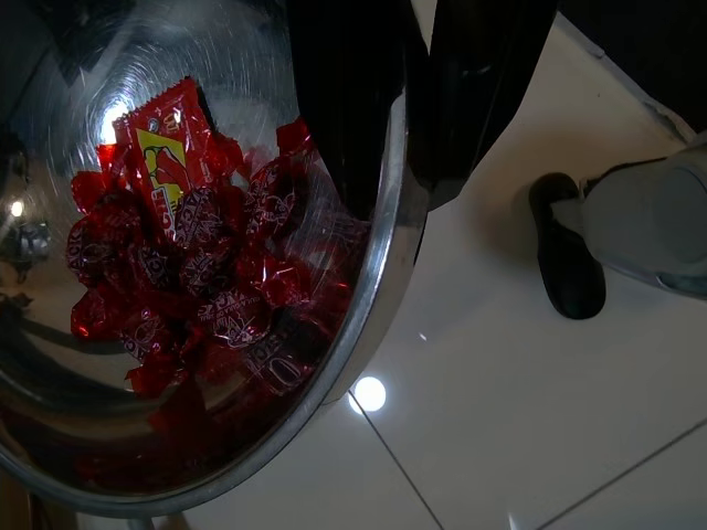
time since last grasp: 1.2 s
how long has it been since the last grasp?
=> 1.2 s
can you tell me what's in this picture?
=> a shiny metal bowl holding shiny red wrapped items sits over a glossy pale tiled surface, with black gripper jaws at its rim and a grey and black object off to the right.
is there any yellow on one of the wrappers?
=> yes, there is
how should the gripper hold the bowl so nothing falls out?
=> grip the rim firmly and keep it level
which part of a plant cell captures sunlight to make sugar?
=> the chloroplast
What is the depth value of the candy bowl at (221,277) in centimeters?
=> about 13.9 centimeters
